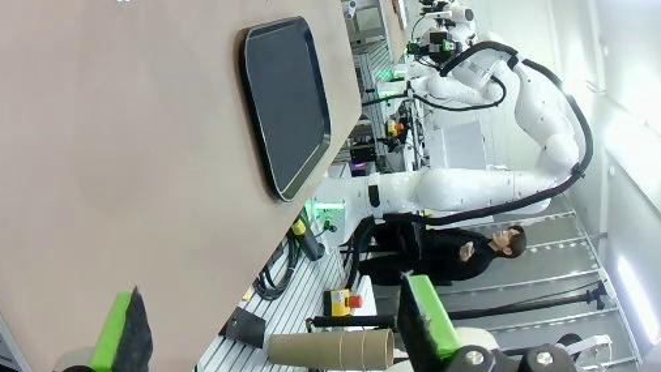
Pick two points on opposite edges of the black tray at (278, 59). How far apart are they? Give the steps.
True size ~ 26.4 cm
Opposite edges: (270, 24), (304, 181)
Size in the image = sqrt((304 - 270)**2 + (181 - 24)**2) = 161 px
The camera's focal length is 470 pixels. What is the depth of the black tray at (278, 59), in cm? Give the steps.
Depth = focal length * true size / size in the image = 470 * 26.4 / 161 = 77.1 cm
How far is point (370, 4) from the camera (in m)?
2.66
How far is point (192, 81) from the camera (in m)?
0.52
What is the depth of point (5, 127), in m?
0.28
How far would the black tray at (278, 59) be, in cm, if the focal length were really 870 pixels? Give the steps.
Depth = focal length * true size / size in the image = 870 * 26.4 / 161 = 142.7 cm
